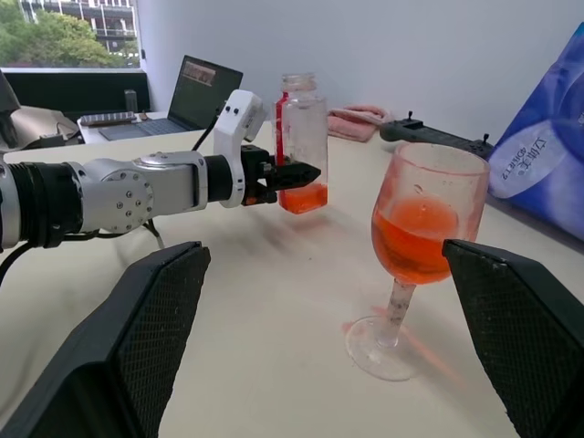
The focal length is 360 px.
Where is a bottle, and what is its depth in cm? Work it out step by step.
Pixel: (301, 109)
Edge pixels: (301, 74), (301, 213)
Span in pixels = 213 - 74 = 139 px
Real span ≈ 15.8 cm
Depth = focal length * real span / span in pixels = 360 * 15.8 / 139 = 40.9 cm
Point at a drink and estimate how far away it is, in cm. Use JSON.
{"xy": [408, 237], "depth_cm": 22.7}
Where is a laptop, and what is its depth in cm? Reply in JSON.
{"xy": [205, 84], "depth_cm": 101.2}
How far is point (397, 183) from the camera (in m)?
0.229
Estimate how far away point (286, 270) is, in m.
0.383
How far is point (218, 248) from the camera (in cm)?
40.6
